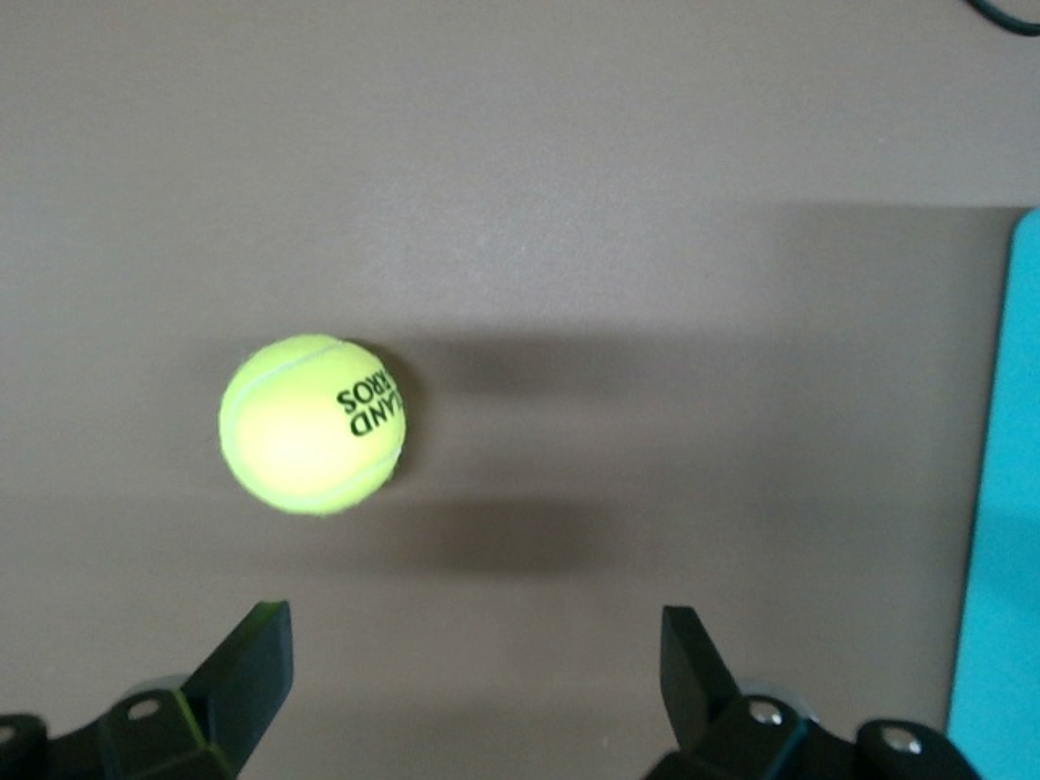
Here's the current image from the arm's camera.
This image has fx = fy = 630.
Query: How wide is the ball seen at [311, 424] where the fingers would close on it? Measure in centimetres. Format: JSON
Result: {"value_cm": 6.2}
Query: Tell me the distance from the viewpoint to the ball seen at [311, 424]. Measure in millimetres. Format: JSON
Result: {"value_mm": 201}
